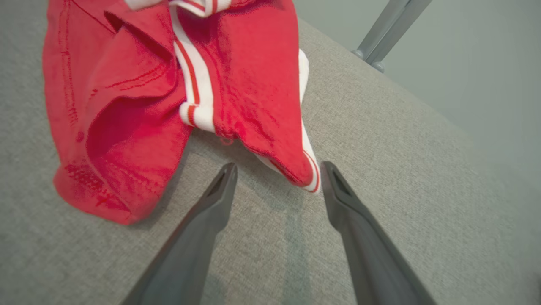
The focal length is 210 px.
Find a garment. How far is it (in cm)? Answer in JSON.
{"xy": [117, 88], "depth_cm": 9.7}
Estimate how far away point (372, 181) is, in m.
0.156
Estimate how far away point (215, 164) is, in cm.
12.4
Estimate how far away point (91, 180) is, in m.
0.096
